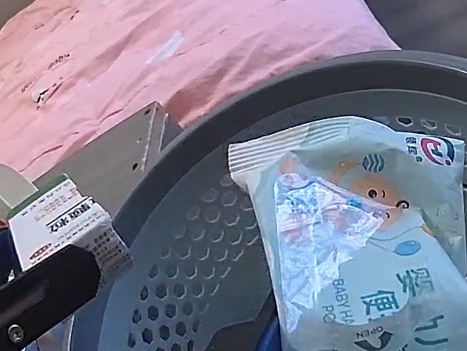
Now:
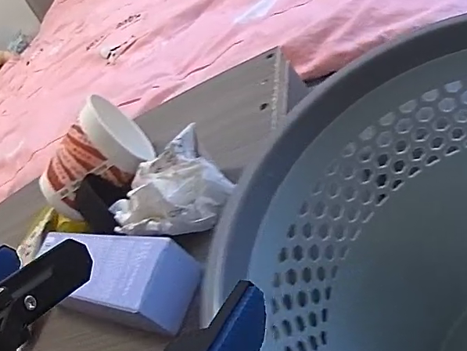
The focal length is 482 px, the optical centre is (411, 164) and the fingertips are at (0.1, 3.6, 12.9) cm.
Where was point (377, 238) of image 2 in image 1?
[237, 292]
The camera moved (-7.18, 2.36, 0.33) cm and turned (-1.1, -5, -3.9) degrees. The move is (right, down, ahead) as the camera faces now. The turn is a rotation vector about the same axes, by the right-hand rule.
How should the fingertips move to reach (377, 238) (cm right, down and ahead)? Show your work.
In image 1: (237, 292)
Lens distortion: too large to triangulate
Depth by eye ≈ 30.8 cm
Right of the camera = (x − centre x) × depth / focal length = (377 − 411) × 30.8 / 482 = -2.2 cm
Down from the camera = (y − centre y) × depth / focal length = (238 − 164) × 30.8 / 482 = 4.7 cm
From the fingertips = (right, down, depth) − fingertips = (-2.2, 4.7, 30.8) − (0.1, 3.6, 12.9) = (-2.3, 1.1, 17.9) cm
Between the fingers? no
